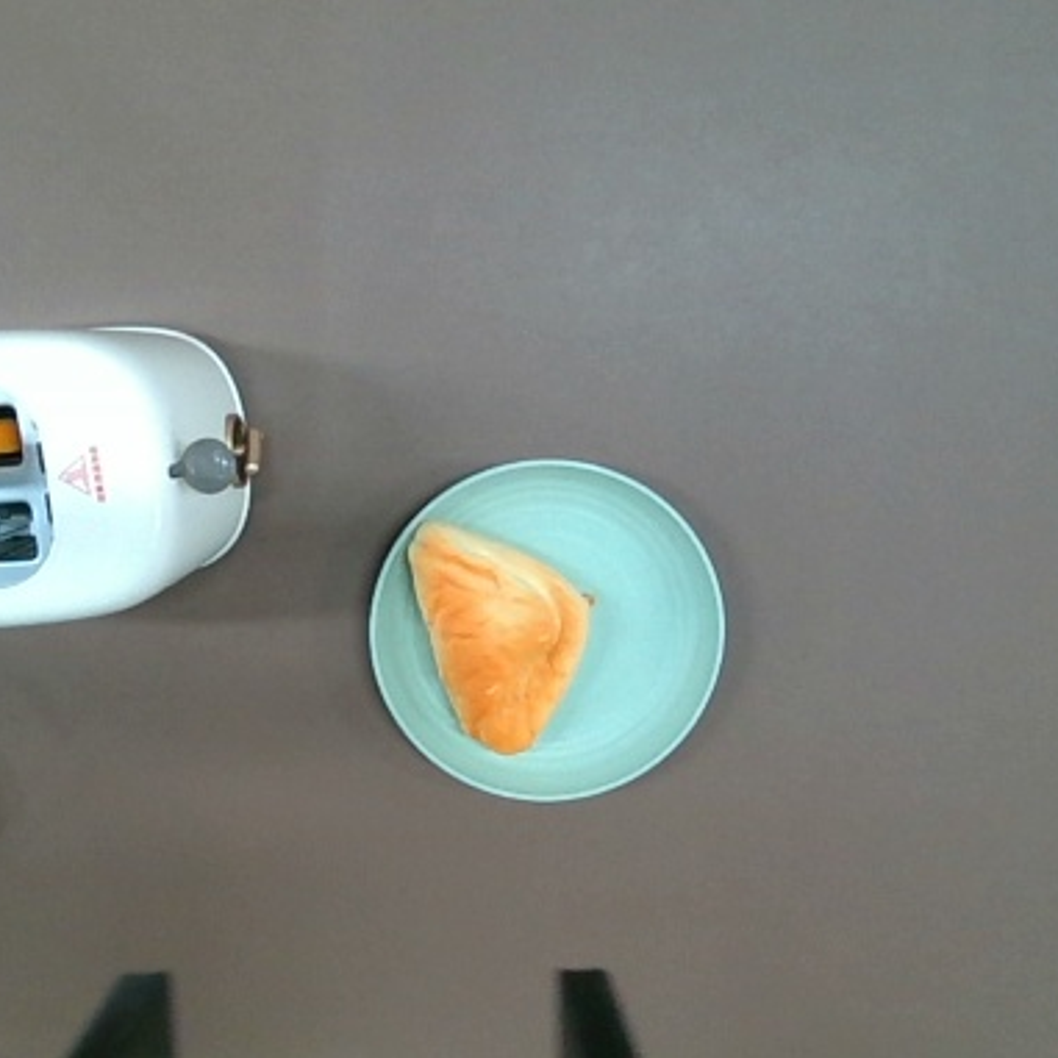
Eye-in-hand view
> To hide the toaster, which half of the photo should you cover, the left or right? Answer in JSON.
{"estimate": "left"}
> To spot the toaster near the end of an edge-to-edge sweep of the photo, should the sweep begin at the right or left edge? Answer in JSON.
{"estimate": "right"}
